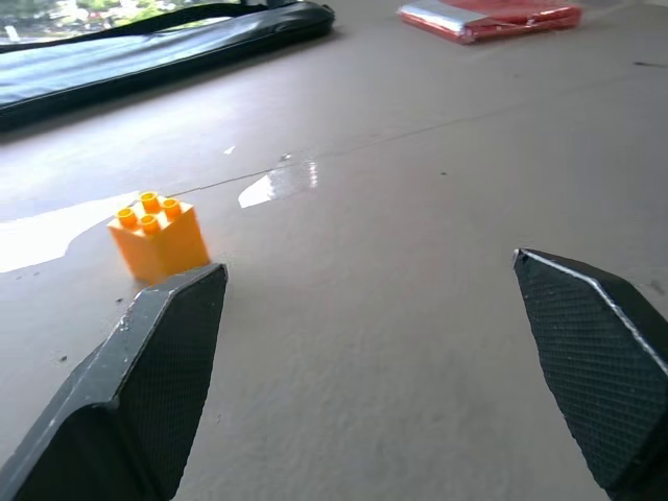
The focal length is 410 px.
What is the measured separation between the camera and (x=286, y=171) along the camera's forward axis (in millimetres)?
324

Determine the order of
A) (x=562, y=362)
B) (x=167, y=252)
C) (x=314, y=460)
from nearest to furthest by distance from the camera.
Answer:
(x=562, y=362) < (x=314, y=460) < (x=167, y=252)

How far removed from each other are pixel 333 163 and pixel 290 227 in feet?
0.300

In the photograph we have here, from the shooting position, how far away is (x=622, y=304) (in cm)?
6.7

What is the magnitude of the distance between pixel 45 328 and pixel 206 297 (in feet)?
0.567

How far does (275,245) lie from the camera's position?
0.247 meters

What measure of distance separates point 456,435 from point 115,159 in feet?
1.145

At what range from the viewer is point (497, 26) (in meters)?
0.563

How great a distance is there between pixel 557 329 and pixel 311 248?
0.557 ft

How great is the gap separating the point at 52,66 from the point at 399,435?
0.612 m

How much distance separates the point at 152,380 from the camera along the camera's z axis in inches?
2.55

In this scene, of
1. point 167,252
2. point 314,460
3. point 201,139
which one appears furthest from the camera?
point 201,139

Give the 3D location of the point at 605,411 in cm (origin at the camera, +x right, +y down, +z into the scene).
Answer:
(4.6, 2.7, 6.9)

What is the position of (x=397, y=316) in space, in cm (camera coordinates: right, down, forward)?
(3.0, 3.1, 19.6)

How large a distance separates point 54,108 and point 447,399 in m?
0.512

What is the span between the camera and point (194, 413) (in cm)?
7.8

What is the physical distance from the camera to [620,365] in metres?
0.065

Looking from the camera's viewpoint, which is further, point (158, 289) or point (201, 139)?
point (201, 139)

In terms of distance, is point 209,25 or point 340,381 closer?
point 340,381

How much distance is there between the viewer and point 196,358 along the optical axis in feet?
0.265

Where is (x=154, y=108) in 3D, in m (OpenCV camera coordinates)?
(-0.201, -0.162, 0.458)

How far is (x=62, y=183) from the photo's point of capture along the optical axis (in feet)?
1.083

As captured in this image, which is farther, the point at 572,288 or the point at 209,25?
the point at 209,25
